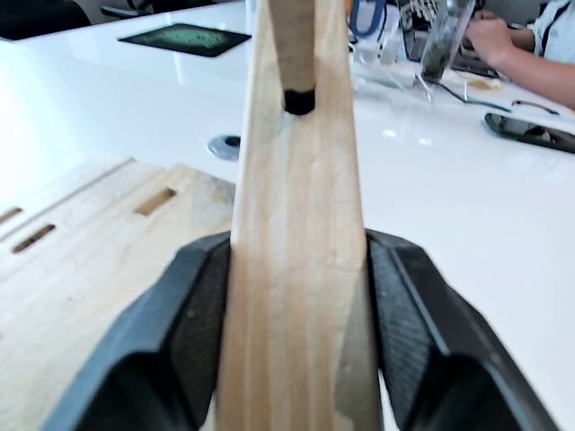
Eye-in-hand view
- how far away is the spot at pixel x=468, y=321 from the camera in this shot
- It's 54 mm away.
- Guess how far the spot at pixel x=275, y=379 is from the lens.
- Its depth is about 69 mm.
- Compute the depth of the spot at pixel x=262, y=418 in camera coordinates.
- I'd say 65 mm.
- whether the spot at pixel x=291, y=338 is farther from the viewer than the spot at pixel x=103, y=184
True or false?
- False.
